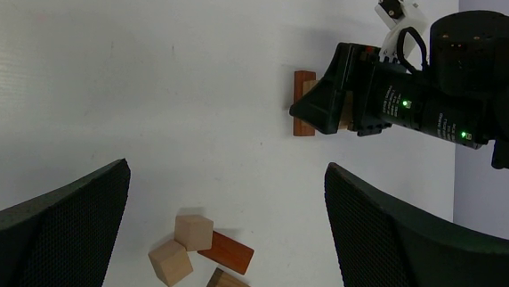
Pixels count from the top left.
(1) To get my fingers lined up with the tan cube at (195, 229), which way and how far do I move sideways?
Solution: 3.9 cm left
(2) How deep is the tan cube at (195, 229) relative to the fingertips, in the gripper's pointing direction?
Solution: 6.5 cm
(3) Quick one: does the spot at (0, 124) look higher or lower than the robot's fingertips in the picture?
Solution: higher
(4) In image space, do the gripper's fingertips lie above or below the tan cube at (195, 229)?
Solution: above
